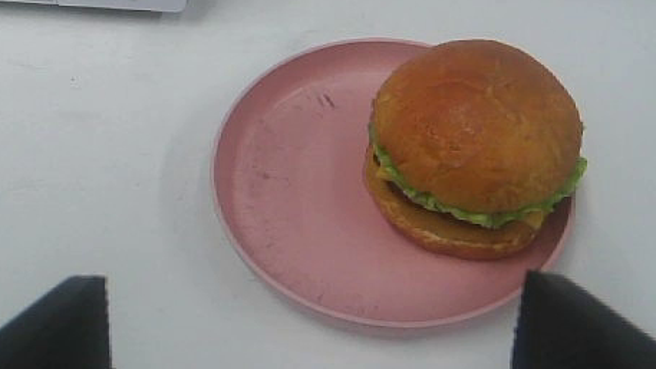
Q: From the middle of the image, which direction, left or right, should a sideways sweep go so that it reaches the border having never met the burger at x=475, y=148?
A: Left.
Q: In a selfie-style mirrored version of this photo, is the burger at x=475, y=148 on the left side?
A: Yes.
